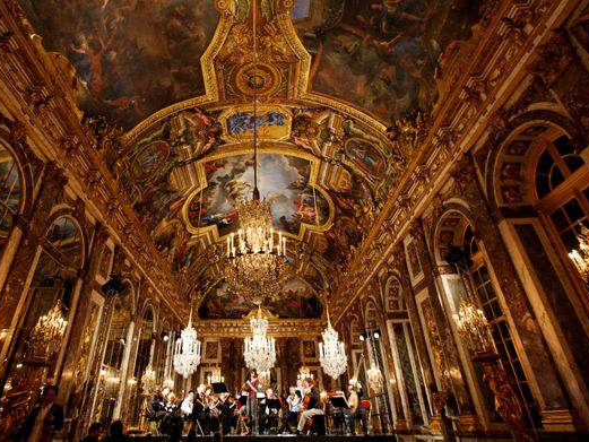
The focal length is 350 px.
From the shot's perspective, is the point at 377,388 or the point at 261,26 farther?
the point at 377,388

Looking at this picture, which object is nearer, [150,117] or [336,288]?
[150,117]

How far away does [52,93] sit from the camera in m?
5.76

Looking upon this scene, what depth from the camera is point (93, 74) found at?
6788 millimetres

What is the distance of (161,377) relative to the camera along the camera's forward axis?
1303cm

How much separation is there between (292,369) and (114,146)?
1536cm

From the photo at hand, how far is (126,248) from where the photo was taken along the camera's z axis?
31.6 feet

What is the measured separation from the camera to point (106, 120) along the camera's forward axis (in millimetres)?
7757

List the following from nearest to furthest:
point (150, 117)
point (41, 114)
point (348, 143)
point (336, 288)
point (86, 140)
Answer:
point (41, 114) → point (86, 140) → point (150, 117) → point (348, 143) → point (336, 288)

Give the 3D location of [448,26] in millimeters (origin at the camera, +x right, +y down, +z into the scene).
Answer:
(2731, -3517, 6797)

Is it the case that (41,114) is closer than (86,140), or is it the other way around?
(41,114)

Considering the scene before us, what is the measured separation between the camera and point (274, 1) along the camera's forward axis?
7484 millimetres

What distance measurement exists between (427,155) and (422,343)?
4268mm

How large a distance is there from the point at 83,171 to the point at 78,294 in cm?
265

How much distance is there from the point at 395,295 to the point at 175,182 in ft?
25.6

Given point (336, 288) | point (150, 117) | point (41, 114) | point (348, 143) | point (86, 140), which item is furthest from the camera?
point (336, 288)

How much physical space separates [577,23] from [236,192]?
10603mm

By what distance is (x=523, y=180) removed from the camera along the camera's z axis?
6.22 metres

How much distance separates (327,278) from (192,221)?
288 inches

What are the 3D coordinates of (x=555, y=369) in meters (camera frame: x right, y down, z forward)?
(3.36, 1.93, 5.07)

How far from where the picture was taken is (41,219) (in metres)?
5.67

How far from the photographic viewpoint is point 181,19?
7289 millimetres

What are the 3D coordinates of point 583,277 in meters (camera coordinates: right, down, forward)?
(3.03, 0.60, 4.17)
